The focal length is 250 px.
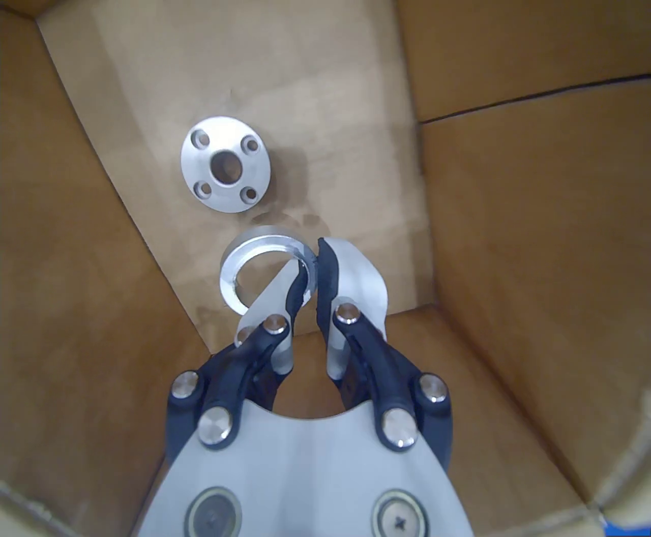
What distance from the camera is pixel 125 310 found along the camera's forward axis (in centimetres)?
16.0

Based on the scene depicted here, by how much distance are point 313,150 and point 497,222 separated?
0.115 m

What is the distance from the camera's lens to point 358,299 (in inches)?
3.78

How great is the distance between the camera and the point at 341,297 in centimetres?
9.6

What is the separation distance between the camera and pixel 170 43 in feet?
0.442

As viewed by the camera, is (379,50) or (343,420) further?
(379,50)

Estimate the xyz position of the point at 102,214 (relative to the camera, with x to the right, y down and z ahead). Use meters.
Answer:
(-0.148, -0.031, 0.161)

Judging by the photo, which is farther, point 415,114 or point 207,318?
point 207,318

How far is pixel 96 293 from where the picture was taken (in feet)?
0.470

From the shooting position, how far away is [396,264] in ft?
0.638

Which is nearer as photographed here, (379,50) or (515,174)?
(515,174)

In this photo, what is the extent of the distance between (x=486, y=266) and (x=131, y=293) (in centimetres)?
22.5

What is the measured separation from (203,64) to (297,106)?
0.061 meters

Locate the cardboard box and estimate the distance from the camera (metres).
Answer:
(509, 229), 0.097 metres

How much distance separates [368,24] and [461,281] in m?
0.165

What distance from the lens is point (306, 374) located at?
187 mm

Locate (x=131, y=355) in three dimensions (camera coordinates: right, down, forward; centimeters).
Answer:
(-12.3, 6.3, 15.5)

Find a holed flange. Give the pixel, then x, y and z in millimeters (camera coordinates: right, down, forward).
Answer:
(197, 163), at (-73, -58, 144)

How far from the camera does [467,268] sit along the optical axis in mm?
142

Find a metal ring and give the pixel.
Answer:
(264,235)
